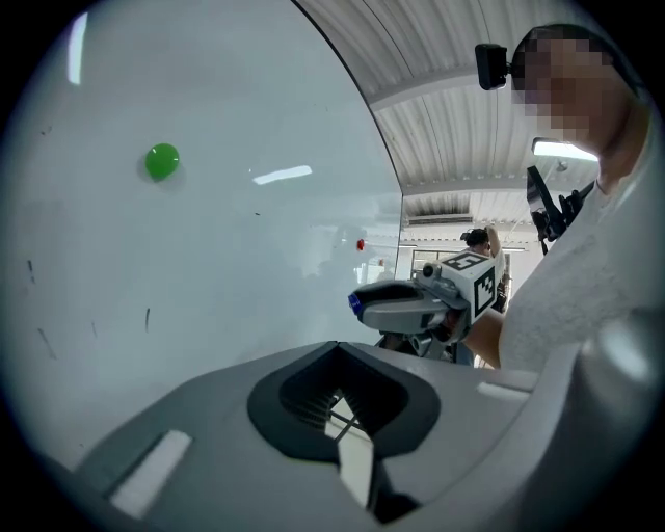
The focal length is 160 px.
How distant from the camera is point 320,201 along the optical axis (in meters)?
0.268

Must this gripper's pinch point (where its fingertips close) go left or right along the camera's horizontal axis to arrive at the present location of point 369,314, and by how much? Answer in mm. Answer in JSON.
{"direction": "right", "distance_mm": 29}

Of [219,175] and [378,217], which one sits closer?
[219,175]

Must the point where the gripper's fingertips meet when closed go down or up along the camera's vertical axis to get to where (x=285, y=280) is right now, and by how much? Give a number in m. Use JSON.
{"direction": "up", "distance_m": 0.032}

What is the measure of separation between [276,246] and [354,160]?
1.045ft

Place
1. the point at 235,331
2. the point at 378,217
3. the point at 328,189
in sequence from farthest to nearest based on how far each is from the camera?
the point at 378,217
the point at 328,189
the point at 235,331

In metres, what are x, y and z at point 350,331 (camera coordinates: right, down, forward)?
(0.046, 0.193, 0.430)

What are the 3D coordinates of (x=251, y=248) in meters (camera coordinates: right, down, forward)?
(-0.098, -0.019, 0.172)

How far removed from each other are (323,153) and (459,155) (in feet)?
7.800

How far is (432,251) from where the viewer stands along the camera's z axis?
402.7cm

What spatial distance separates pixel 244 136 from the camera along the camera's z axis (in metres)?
0.134

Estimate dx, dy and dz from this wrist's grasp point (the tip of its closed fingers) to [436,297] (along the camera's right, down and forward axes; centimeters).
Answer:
(11.7, -1.3, 6.1)

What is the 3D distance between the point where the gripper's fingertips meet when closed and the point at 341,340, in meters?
0.316

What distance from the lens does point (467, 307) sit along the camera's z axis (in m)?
0.146

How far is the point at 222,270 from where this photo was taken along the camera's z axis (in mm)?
144

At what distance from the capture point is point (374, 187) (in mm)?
489

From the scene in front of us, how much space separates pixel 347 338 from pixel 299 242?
1.042 ft

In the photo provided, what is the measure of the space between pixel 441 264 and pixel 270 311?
247 mm

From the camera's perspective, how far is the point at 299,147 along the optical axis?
0.676ft

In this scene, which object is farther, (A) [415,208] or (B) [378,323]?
(A) [415,208]

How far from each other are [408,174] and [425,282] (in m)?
2.635

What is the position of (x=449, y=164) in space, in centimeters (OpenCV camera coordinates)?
(159.9, -140.6, 167.9)

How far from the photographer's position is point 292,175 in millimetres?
206

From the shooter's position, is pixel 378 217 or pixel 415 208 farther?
pixel 415 208

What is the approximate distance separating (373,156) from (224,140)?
0.488 meters

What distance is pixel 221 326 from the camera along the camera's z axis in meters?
0.146

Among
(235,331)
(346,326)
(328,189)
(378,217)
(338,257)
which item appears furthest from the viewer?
(378,217)
